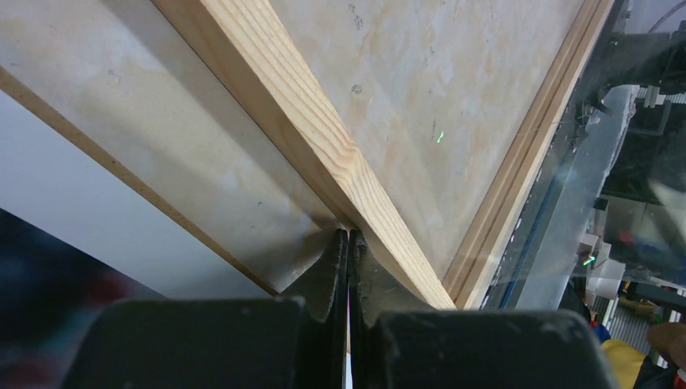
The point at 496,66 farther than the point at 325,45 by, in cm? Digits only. 11.3
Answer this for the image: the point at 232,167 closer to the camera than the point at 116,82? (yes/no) no
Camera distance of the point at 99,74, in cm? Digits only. 7.6
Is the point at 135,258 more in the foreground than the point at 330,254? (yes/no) yes
